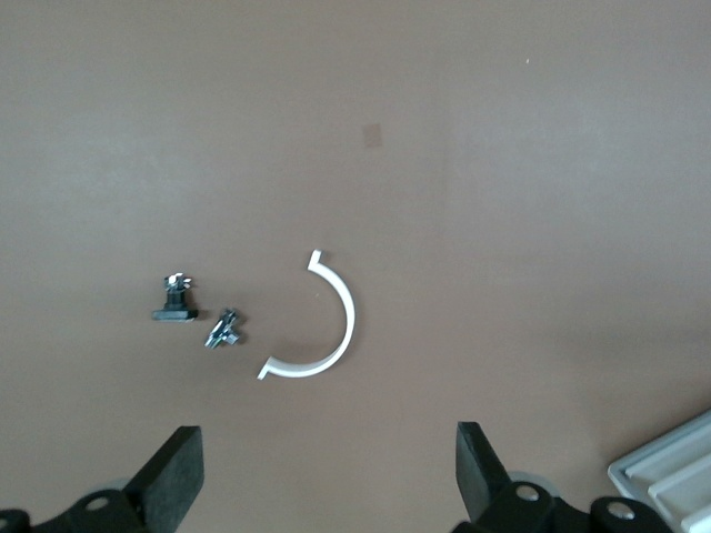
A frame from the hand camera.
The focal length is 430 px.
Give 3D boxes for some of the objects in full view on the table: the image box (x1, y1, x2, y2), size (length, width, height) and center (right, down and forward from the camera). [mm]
1. black metal connector: [152, 273, 199, 322], [63, 55, 23], [-245, 41, 591] mm

